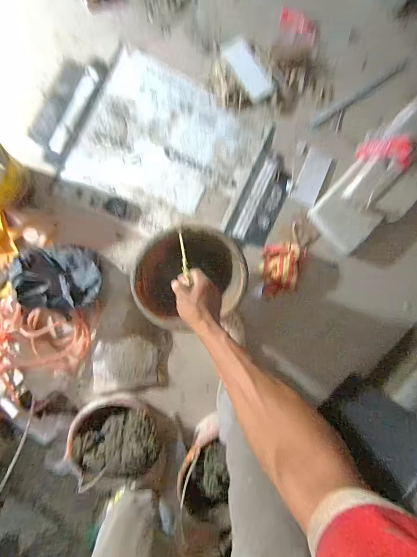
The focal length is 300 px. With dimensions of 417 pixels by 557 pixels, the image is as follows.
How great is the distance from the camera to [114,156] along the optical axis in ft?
3.294

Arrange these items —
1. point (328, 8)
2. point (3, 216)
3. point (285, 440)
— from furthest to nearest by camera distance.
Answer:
1. point (328, 8)
2. point (3, 216)
3. point (285, 440)

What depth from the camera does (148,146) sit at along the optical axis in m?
1.012

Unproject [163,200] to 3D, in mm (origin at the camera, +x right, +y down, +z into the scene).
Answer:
(-154, -271, 1032)

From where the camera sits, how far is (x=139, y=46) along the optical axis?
99.6 centimetres

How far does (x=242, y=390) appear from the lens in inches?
15.57

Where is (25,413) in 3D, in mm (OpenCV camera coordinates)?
(-569, 416, 1013)

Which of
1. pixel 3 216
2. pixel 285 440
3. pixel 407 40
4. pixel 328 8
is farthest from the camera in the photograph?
pixel 328 8

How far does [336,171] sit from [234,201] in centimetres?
38.7

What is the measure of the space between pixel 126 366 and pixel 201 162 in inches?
29.06

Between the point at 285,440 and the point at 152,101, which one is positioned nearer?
the point at 285,440

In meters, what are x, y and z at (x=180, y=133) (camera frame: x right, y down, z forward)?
(-0.097, -0.506, 1.023)

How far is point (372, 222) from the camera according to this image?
3.318 ft

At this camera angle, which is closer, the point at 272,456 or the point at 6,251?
the point at 272,456

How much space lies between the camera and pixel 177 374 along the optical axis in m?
1.098

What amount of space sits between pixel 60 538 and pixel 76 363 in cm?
67.7

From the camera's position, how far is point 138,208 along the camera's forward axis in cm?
102.9

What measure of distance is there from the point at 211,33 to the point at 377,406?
4.512 ft

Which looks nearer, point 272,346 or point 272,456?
point 272,456

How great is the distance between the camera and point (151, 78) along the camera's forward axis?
1001mm

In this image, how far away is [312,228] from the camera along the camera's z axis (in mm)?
1047

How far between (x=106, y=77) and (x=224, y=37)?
439 millimetres

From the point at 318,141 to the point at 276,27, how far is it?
1.427 ft
